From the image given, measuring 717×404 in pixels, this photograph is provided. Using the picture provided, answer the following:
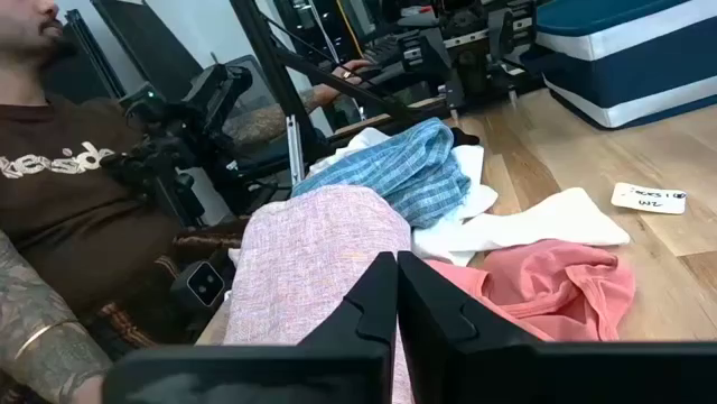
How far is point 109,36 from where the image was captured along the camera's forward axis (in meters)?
2.98

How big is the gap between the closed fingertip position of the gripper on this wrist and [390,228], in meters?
0.21

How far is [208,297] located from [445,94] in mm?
632

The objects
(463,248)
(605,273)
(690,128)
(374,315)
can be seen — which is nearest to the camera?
(374,315)

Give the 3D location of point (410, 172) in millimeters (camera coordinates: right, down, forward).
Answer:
(50, -35, 405)

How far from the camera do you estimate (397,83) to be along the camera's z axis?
1.06 m

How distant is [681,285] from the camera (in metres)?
0.24

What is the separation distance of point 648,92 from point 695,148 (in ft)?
0.28

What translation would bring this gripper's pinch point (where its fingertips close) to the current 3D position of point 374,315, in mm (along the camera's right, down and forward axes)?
(-9, 2, -43)

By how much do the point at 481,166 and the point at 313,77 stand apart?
0.43 meters

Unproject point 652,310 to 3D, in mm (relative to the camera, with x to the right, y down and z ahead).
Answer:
(189, 70, 236)

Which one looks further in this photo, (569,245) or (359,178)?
(359,178)

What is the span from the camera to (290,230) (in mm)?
315

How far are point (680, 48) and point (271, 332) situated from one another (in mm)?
478

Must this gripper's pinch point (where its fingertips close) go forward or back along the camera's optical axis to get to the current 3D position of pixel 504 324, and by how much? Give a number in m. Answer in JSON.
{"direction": "back", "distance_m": 0.046}

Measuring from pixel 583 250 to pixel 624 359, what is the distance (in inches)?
11.00

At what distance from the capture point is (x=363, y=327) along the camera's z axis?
6.2 cm

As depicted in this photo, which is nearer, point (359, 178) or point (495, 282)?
point (495, 282)

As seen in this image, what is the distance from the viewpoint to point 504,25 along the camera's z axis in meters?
0.46

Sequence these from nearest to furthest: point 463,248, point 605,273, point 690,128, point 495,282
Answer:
point 605,273 < point 495,282 < point 463,248 < point 690,128

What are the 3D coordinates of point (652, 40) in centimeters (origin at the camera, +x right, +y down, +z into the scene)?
(29.7, -16.8, 37.2)

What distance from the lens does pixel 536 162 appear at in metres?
0.45

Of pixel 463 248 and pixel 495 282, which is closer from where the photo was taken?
pixel 495 282

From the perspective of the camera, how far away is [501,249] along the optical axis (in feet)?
1.05

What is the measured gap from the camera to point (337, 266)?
27.2 centimetres

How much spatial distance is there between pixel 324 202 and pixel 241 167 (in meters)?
0.65

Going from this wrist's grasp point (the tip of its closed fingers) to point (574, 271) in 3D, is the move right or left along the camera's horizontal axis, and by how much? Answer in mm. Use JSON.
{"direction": "right", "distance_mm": 141}
